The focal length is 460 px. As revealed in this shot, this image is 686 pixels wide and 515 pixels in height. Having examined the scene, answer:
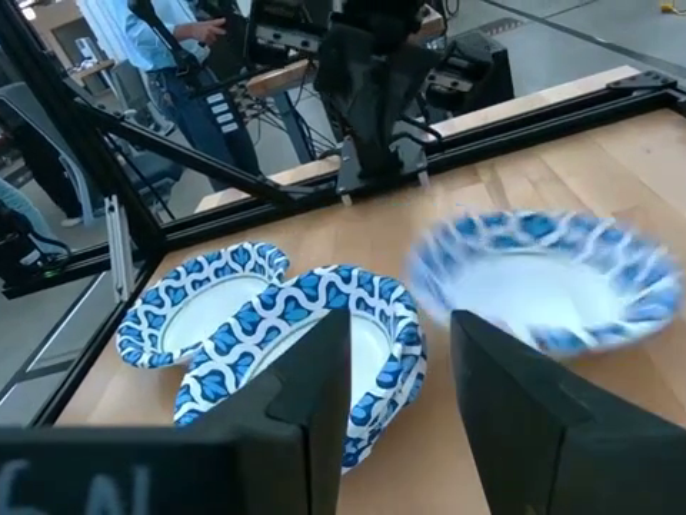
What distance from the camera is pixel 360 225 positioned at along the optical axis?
1.904ft

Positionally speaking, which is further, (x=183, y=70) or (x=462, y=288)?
(x=183, y=70)

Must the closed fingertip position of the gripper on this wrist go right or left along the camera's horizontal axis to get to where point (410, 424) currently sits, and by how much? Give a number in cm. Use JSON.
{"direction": "right", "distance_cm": 3.2}

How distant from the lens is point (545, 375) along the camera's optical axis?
0.233ft

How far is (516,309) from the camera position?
1.131 feet

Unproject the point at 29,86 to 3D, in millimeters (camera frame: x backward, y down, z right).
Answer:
(-559, -205, -375)

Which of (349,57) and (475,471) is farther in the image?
(349,57)

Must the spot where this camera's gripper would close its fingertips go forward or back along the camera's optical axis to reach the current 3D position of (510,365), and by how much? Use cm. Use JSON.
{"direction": "back", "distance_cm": 3.4}

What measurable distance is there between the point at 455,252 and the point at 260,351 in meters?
0.184

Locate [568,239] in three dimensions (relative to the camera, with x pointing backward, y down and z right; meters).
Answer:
(-0.366, -0.015, 0.185)

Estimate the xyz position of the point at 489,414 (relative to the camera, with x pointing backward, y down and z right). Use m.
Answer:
(-0.082, 0.028, 0.027)

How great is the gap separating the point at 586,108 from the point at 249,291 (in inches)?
19.71

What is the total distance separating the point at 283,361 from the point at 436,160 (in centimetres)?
57.2

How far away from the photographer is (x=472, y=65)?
0.354 meters

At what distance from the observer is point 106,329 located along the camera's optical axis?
0.571m

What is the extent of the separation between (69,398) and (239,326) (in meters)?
0.243

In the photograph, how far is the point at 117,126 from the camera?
23.64 inches

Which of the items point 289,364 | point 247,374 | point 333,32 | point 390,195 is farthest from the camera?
point 390,195

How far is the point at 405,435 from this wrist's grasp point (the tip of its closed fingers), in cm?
22.9

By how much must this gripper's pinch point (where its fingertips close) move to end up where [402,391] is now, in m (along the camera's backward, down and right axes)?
(-0.151, 0.058, 0.018)

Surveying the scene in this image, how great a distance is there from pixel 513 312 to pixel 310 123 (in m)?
1.823

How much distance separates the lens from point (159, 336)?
0.500 metres

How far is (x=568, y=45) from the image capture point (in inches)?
131.17

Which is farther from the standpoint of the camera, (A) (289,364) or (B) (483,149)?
(B) (483,149)

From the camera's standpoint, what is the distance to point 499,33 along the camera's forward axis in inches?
164.12

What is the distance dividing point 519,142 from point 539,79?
2.772 meters

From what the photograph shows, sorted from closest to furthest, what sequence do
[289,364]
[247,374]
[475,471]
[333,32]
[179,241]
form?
[289,364]
[475,471]
[333,32]
[247,374]
[179,241]
